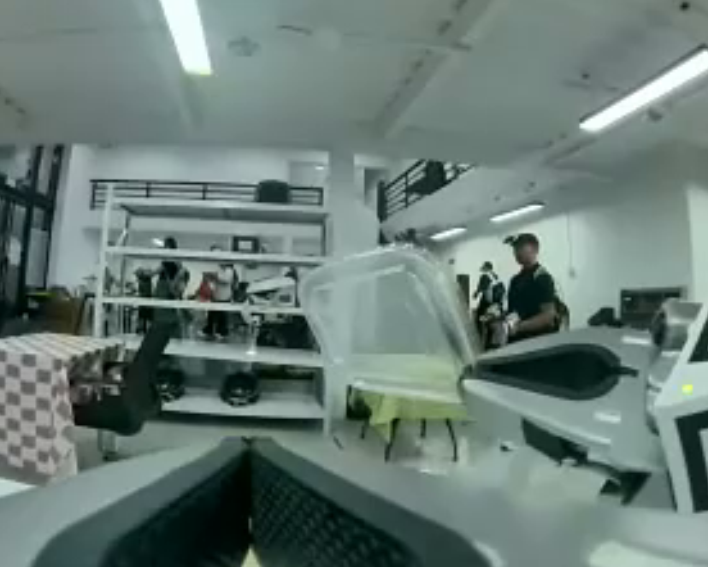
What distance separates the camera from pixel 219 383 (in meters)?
3.61

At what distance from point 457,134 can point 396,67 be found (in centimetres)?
155.4

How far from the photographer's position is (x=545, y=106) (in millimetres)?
3510

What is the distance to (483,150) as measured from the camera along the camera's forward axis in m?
4.39

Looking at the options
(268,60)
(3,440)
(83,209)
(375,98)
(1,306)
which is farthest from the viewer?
(83,209)

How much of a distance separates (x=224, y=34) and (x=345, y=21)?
851 millimetres

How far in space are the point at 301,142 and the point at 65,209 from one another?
3.82 metres

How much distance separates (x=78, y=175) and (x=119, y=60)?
3.28 metres

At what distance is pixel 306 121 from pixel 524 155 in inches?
105.18

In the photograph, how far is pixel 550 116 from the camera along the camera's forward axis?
3728mm

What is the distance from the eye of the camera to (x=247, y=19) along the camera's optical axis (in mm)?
2173

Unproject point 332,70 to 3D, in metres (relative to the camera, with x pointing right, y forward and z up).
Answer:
(-0.118, 2.907, 1.728)

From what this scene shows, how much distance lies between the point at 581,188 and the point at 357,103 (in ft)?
12.61

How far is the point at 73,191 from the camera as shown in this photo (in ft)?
15.33

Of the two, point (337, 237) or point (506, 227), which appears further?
point (506, 227)

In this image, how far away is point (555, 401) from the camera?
0.674ft

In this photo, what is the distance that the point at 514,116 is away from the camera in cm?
376.8

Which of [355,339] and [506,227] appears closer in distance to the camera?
[355,339]

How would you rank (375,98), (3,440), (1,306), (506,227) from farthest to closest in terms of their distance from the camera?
(506,227)
(375,98)
(1,306)
(3,440)

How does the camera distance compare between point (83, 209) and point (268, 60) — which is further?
point (83, 209)

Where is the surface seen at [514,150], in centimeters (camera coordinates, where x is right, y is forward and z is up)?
(196.5, 452.1, 155.3)

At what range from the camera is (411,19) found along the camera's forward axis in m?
2.31

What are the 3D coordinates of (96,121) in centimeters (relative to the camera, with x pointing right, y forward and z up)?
(-264.6, 325.6, 172.3)
